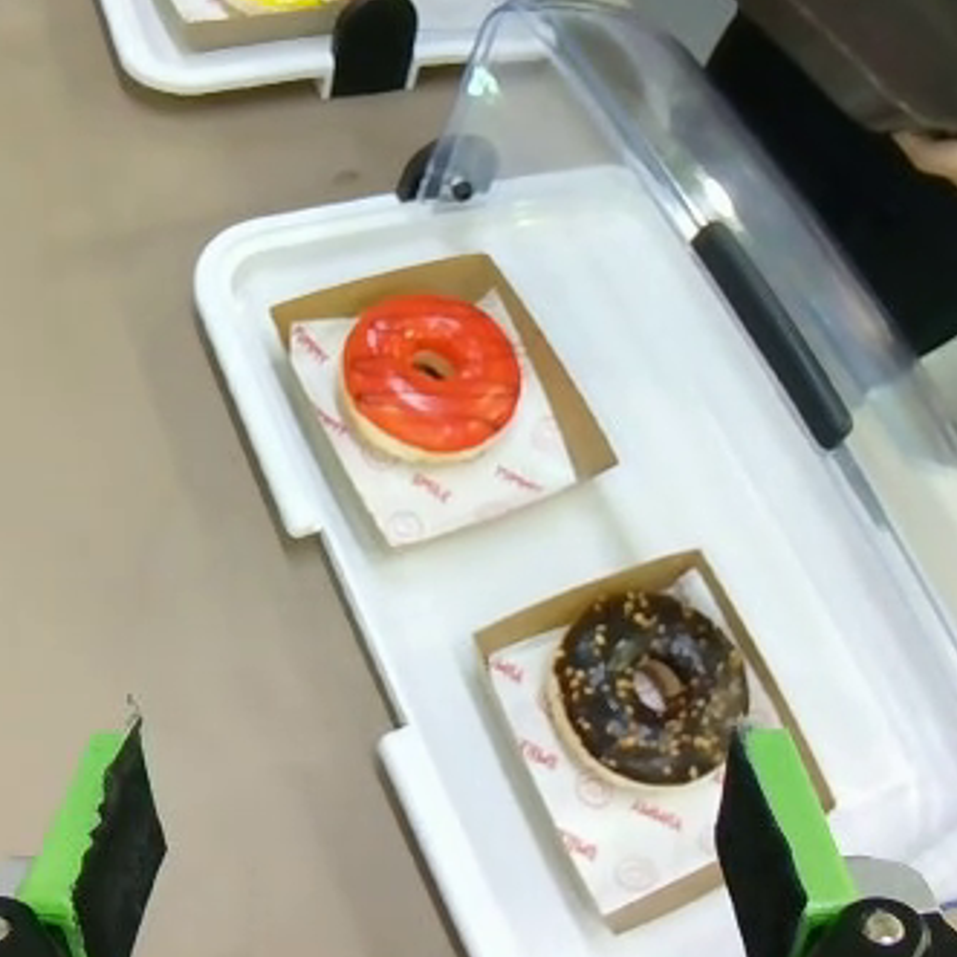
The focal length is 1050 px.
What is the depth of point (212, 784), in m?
0.424
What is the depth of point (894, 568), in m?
0.343
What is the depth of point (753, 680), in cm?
47.0
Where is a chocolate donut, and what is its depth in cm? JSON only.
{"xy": [649, 686], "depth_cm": 45.0}
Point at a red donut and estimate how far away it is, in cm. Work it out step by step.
Location: (429, 365)
Endpoints: (342, 378), (518, 378)
Span in the image = 518 − 342 = 176 px
Real span ≈ 8.7 cm
Distance from the camera = focal length × real span / span in the image = 1050 × 8.7 / 176 = 51.9 cm
